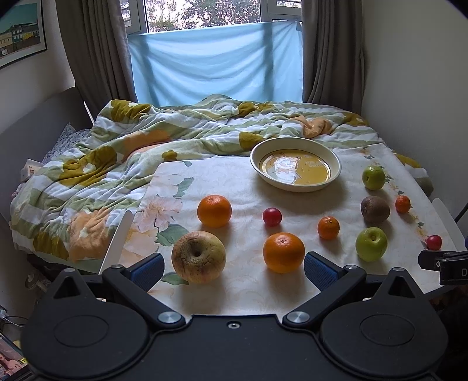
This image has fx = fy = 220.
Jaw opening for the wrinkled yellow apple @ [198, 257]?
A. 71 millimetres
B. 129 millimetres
A
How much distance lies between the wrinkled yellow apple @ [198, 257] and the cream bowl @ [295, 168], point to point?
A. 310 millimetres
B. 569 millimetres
A
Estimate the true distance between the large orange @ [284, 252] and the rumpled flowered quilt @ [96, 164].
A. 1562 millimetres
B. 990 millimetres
B
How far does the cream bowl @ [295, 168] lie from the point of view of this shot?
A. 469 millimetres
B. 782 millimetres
A
